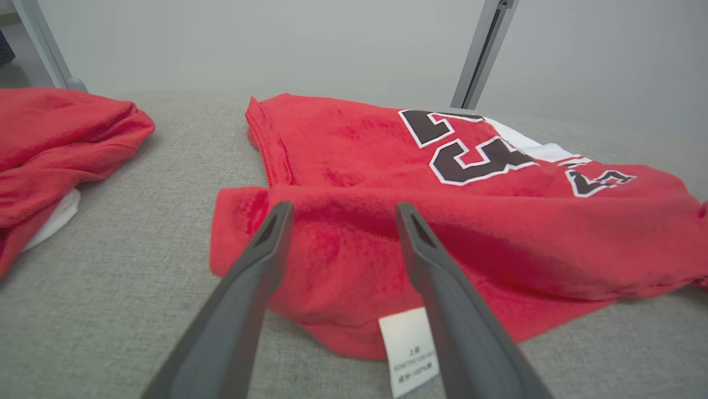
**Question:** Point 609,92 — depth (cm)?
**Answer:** ~62.4 cm

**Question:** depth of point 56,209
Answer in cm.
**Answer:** ~16.3 cm

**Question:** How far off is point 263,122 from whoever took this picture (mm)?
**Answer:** ~245 mm

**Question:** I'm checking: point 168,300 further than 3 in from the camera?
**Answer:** yes

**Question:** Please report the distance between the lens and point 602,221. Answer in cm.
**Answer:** ~14.0 cm

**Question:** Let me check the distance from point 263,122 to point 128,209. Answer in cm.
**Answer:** ~12.3 cm

